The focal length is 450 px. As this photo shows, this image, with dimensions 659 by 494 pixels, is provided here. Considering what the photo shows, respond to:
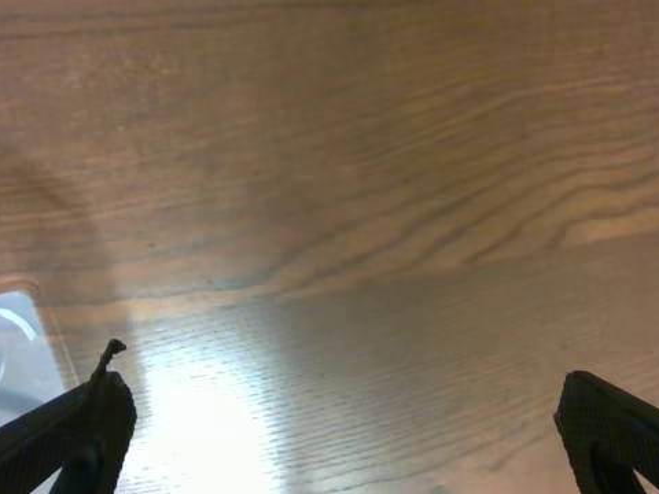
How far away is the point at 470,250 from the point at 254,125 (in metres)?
0.182

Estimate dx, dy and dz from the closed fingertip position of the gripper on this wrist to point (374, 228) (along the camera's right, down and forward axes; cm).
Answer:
(3.0, -4.8, 23.0)

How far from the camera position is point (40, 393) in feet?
1.048

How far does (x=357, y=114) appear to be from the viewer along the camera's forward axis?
31.1cm

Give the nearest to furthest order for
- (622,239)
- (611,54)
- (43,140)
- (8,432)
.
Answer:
1. (8,432)
2. (43,140)
3. (611,54)
4. (622,239)

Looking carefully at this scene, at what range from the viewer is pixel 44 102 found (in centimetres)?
29.1

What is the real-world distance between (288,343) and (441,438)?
14.8 cm

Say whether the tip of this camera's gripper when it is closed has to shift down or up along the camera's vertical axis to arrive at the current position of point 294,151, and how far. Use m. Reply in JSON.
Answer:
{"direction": "up", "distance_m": 0.101}

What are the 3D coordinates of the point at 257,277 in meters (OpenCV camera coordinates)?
(-0.051, 0.022, 0.322)

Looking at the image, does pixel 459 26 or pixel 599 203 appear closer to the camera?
pixel 459 26

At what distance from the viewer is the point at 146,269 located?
0.314m

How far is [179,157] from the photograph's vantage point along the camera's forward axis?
0.304 meters

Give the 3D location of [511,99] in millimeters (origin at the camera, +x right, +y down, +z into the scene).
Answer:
(133, -108, 320)

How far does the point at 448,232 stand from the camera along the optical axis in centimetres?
33.0

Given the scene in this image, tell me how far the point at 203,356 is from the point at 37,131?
7.38 inches

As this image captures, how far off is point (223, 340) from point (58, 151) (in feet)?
0.554

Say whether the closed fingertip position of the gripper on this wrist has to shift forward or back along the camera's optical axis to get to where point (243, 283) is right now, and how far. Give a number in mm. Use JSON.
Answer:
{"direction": "forward", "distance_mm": 227}

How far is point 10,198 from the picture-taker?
0.979ft

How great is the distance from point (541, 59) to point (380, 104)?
0.124 metres

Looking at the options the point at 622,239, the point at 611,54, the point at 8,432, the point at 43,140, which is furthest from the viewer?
the point at 622,239

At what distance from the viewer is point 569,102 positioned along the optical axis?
32.4 centimetres

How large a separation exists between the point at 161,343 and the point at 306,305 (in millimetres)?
108

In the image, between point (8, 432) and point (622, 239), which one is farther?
point (622, 239)

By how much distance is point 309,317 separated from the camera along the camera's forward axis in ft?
1.084

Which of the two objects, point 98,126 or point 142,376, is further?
point 142,376

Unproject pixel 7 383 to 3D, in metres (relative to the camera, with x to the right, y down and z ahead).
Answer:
(-0.225, 0.096, 0.316)

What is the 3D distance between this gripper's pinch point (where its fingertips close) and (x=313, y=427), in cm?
27.1
